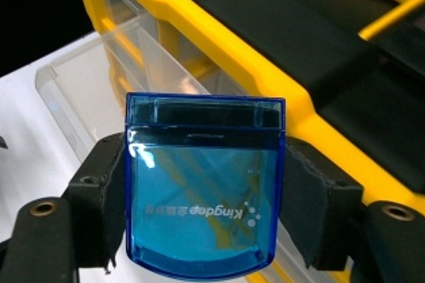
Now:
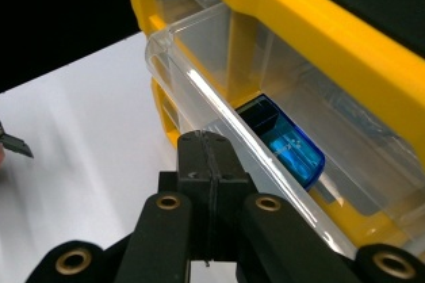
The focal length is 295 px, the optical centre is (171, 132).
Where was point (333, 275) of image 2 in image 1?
on the gripper
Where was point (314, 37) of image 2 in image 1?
[198, 35]
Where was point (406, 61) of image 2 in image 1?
[241, 48]
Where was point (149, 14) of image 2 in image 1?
[101, 17]
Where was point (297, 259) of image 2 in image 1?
on the gripper
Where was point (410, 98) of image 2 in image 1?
[242, 68]
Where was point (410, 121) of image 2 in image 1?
[244, 81]
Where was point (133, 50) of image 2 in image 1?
[92, 48]
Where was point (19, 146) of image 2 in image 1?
out of view
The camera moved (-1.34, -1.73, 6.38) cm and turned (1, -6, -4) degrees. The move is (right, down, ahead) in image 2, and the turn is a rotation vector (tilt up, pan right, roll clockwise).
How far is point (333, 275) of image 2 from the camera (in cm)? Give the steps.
Match in image 1: it moves with the camera, so can't triangulate
Depth ~ 4.9 cm
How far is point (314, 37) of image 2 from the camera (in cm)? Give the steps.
Match in image 1: (198, 35)
Lens distortion: small
Without the rotation = (198, 35) rotated by (-1, 6, 4) degrees = (236, 42)
Shift in x = 236 - 314 = -78 px
Pixels from centre = 236 - 171 = 65 px
Depth = (focal length * move right - pixels from centre * move ahead) / shift = (295 * (-1.34) - 65 * 6.38) / (-78) = (-395.3 - 414.7) / (-78) = -810 / (-78) = 10.4 cm
